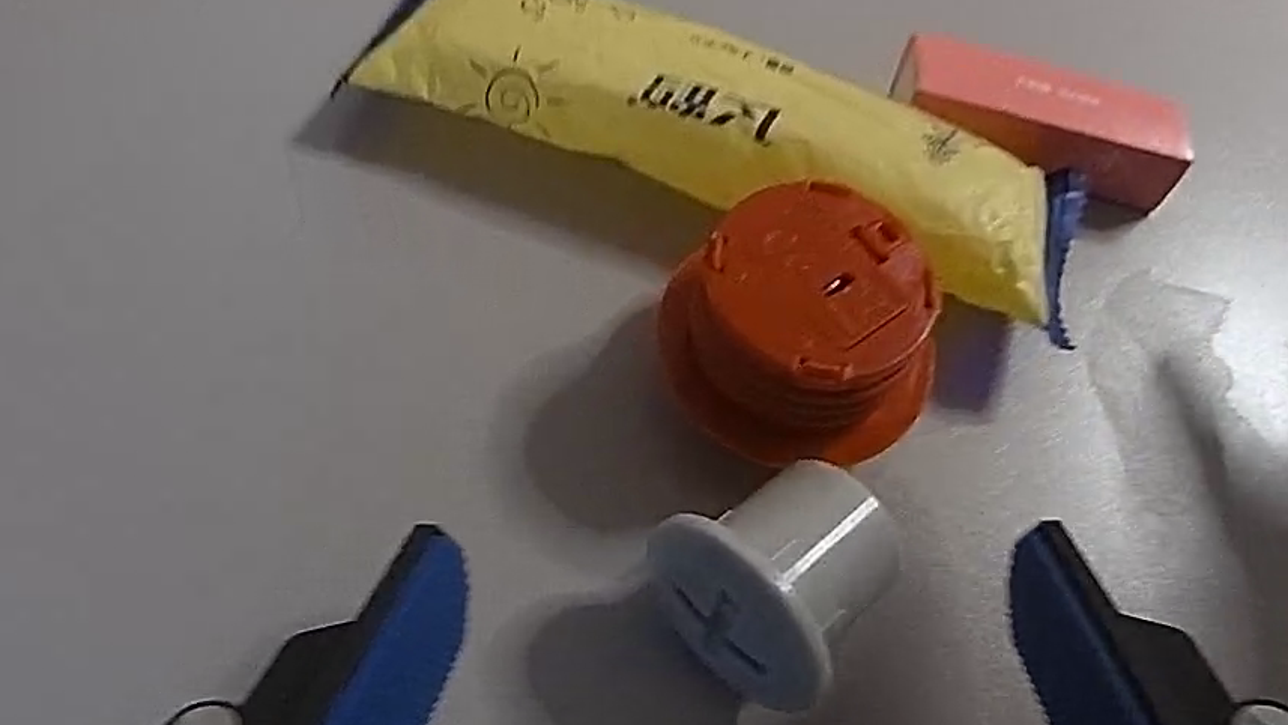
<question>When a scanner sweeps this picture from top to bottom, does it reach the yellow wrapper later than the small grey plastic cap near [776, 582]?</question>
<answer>no</answer>
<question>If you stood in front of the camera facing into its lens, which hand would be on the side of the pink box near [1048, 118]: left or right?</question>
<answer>left</answer>
